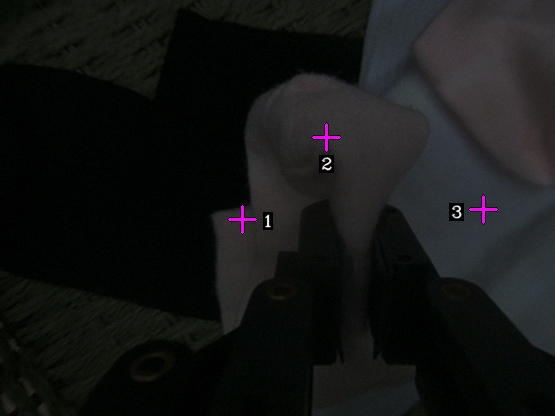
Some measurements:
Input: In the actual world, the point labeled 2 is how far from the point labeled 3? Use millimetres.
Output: 78
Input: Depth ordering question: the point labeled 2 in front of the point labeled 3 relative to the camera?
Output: yep
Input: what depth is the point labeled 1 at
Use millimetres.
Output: 131
